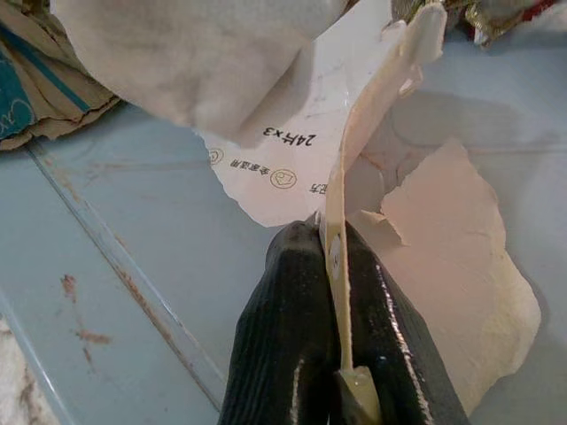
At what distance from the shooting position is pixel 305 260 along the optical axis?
70 mm
